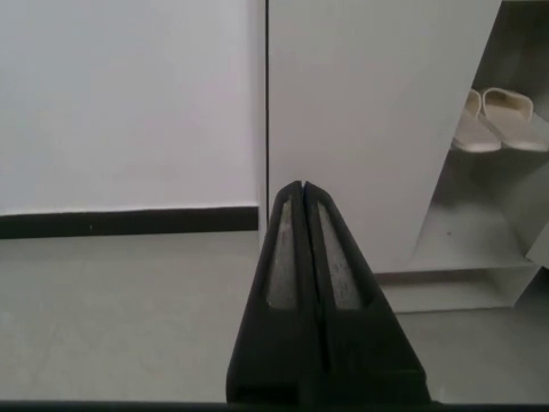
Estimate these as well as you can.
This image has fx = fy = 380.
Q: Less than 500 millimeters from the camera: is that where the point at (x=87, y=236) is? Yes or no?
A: No
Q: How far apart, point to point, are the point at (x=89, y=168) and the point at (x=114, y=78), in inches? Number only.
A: 9.6
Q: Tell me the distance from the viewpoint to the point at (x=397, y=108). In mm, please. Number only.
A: 522
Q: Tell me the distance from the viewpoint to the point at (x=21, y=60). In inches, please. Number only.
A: 29.1
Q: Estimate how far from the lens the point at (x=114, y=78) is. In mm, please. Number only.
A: 775
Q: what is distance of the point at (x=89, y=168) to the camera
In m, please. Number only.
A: 0.903
